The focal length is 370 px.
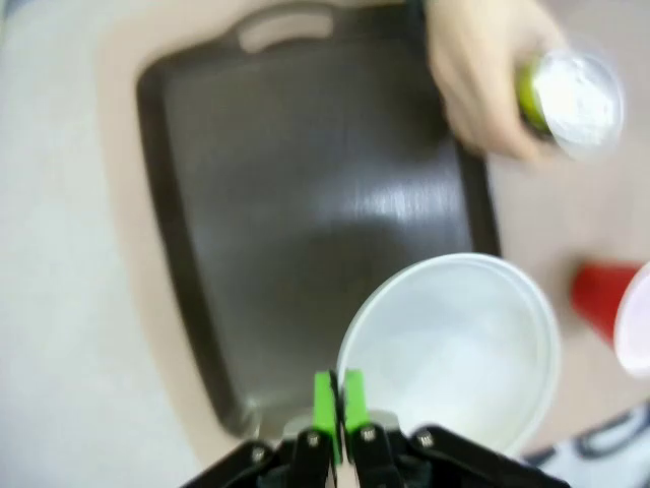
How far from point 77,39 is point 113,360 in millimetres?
366

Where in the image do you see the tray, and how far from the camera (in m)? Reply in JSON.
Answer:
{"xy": [305, 203], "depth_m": 0.314}

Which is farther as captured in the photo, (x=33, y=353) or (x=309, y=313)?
(x=33, y=353)

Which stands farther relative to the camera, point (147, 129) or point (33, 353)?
point (33, 353)

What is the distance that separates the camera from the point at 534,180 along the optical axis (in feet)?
1.004

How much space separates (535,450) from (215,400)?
385 millimetres

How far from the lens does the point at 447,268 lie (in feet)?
0.493

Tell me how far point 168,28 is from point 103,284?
0.269 meters

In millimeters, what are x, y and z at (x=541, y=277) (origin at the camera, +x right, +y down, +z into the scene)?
(215, 27, 321)

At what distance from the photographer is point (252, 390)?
0.351 m

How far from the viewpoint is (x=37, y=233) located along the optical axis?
33.4 centimetres

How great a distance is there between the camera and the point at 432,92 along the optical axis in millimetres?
295

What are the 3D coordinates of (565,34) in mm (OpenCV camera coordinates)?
(250, -224, 277)

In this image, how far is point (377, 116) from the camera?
300mm

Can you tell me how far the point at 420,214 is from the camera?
31.2 cm

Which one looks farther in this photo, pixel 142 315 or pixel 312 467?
pixel 142 315

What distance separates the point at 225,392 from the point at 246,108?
0.273 meters

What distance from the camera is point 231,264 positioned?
1.071ft
